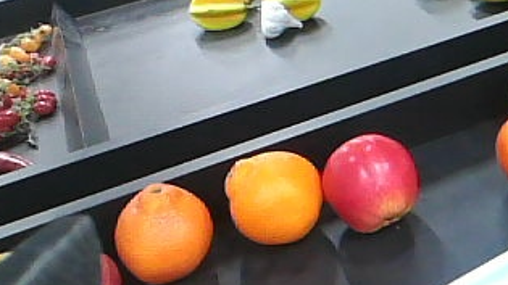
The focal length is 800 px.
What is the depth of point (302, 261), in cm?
77.2
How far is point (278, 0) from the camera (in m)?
1.282
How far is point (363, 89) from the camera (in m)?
0.993
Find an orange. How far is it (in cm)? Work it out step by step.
Position in the image: (166, 227)
Edge pixels: (130, 201), (195, 266)
Size in the image = sqrt((195 - 130)**2 + (266 - 201)**2) = 92 px
Actual size ~ 8.6 cm
Distance from the camera = focal length * actual size / size in the image = 800 * 8.6 / 92 = 74.8 cm
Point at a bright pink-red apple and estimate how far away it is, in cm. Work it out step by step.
Position in the image: (370, 176)
Edge pixels: (343, 143), (399, 218)
Size in the image = sqrt((399 - 343)**2 + (218 - 143)**2) = 94 px
Actual size ~ 8.9 cm
Distance from the camera = focal length * actual size / size in the image = 800 * 8.9 / 94 = 75.7 cm
